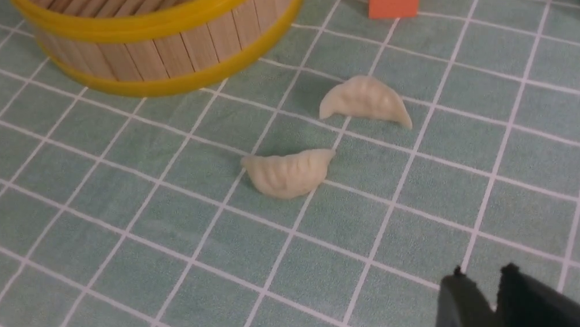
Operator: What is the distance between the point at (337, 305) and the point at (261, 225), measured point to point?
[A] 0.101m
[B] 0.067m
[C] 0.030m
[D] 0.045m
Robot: [B]
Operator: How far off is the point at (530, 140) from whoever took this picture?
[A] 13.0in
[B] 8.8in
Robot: [A]
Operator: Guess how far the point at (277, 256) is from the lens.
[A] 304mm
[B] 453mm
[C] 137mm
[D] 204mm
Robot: [A]
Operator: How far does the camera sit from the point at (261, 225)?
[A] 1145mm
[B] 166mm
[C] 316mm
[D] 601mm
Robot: [C]
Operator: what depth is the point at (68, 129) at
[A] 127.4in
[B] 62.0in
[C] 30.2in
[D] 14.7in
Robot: [D]
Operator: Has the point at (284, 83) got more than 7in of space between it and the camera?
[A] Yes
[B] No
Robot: [A]
